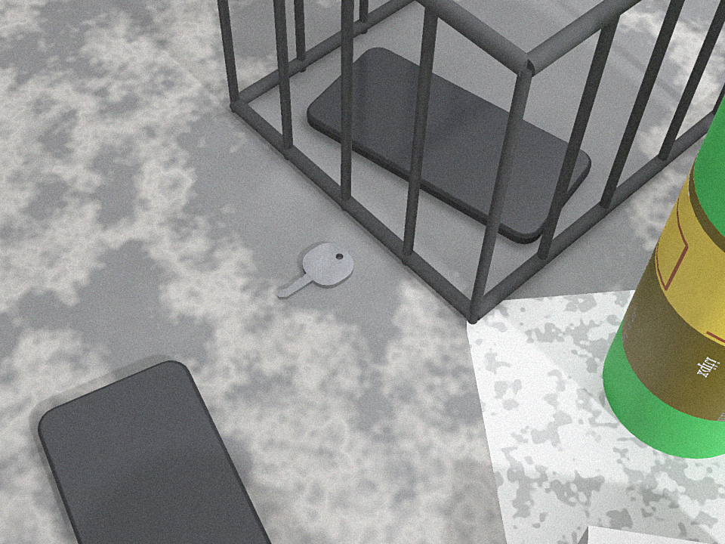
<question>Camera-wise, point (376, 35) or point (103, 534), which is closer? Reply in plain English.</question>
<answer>Of point (376, 35) and point (103, 534), the one in front from the camera's view is point (103, 534).</answer>
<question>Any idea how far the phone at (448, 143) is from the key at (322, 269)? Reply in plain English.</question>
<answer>In the real scene, the phone at (448, 143) and the key at (322, 269) are separated by 0.108m, point to point.</answer>
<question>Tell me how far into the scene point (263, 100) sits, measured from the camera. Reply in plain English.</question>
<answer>From where the picture was taken, point (263, 100) is about 0.582m away.</answer>
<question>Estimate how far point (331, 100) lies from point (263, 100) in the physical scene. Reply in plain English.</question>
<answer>The distance of point (263, 100) from point (331, 100) is about 0.042m.</answer>
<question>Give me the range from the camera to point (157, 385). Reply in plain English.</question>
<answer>The z-distance from the camera to point (157, 385) is 0.466m.</answer>
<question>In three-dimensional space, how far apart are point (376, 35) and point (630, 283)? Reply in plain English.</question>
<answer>The real-world distance between point (376, 35) and point (630, 283) is approximately 0.224m.</answer>
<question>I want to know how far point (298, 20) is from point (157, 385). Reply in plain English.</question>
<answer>The distance of point (298, 20) from point (157, 385) is about 0.226m.</answer>
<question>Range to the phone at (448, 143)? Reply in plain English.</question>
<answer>The phone at (448, 143) is at a depth of 0.554m.</answer>
